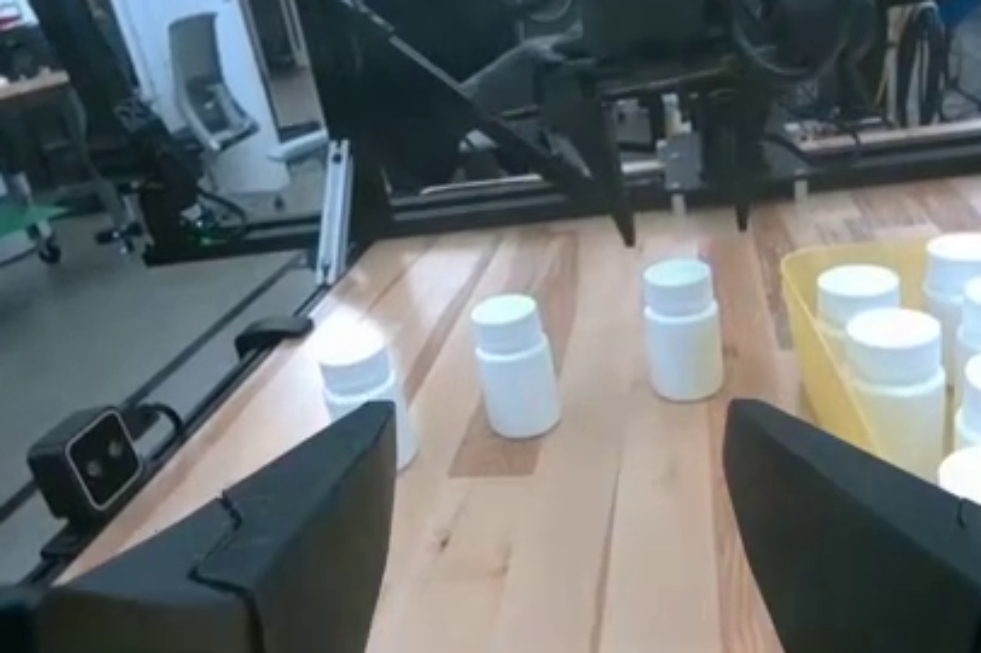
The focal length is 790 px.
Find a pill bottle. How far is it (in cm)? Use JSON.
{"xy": [890, 334], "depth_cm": 31.5}
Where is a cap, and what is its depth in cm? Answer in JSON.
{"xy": [858, 289], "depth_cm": 35.8}
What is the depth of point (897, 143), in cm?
73.2
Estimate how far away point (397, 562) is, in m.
0.355
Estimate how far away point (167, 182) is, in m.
0.842
